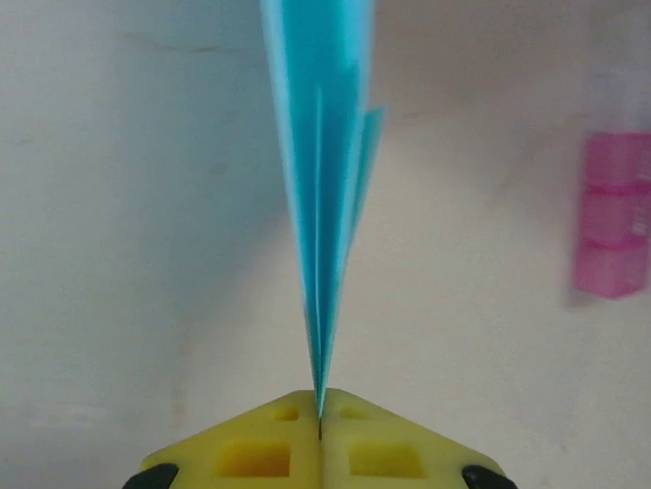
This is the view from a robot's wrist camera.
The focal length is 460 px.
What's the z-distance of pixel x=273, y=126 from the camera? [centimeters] 14.9 centimeters.
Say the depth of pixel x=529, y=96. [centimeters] 21.7 centimeters.
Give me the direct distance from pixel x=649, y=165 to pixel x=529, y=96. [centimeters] 8.3 centimeters.
